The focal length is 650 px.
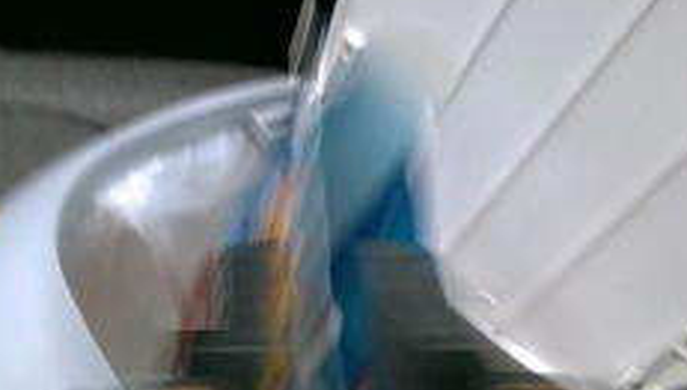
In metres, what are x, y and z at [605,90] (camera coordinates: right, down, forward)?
(0.072, -0.029, 0.193)

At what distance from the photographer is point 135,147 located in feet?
0.68

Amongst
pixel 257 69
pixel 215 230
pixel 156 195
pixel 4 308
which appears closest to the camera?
pixel 4 308

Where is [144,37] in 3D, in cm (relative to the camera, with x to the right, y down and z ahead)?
(-45.6, -36.0, 146.2)

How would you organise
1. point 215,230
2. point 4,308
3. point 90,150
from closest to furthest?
point 4,308 → point 90,150 → point 215,230

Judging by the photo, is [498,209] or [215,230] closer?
[498,209]

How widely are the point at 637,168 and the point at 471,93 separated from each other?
5.5 centimetres

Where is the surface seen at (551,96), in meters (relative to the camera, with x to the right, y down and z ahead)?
(0.061, -0.029, 0.203)

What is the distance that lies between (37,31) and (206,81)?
41.3cm

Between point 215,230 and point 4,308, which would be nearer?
point 4,308

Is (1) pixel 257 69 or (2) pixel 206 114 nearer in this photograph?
(2) pixel 206 114

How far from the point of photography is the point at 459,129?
22.4cm

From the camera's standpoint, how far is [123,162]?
0.669 ft

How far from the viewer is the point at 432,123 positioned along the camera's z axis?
23.0 cm

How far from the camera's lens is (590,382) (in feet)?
0.71

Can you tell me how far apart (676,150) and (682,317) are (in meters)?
0.05

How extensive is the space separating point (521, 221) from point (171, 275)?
12.2 centimetres

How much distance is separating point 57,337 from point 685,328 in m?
0.17

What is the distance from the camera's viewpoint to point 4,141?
131.8cm

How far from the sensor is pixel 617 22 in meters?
0.19

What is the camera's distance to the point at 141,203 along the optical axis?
21.1 centimetres

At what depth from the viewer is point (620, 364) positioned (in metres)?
0.21

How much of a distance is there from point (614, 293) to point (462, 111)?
0.07 metres
